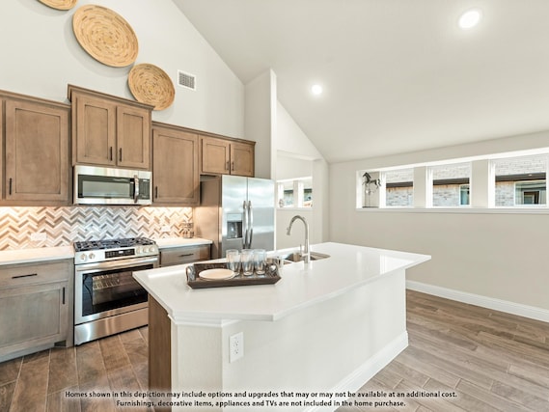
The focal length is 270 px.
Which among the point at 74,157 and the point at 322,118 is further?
the point at 322,118

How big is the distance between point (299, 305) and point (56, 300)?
2399mm

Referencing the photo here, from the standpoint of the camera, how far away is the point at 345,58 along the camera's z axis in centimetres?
329

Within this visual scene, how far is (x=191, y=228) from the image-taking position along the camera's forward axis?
12.3 ft

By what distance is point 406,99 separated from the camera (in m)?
3.41

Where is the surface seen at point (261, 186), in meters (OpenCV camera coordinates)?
(-0.18, -0.26, 3.59)

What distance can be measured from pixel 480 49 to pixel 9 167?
448 centimetres

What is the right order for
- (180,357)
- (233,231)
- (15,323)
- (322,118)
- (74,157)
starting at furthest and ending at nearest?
(322,118), (233,231), (74,157), (15,323), (180,357)

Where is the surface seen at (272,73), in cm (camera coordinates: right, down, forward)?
(-4, -192, 389)

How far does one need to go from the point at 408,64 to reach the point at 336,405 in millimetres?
3317

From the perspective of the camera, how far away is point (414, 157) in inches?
164

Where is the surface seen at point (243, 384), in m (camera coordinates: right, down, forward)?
(-0.15, 0.87, 1.30)

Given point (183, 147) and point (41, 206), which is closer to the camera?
point (41, 206)

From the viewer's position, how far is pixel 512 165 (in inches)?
142

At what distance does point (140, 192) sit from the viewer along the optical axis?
9.61 feet

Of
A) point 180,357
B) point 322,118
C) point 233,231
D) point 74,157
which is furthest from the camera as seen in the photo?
point 322,118

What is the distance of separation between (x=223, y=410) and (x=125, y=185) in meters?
2.44

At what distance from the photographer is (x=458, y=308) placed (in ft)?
11.7

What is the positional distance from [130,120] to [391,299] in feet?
10.5

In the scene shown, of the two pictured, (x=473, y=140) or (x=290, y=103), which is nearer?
(x=473, y=140)

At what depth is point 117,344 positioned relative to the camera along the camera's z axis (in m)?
2.48

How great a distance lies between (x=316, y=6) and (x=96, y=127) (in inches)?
105

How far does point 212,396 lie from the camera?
3.99ft
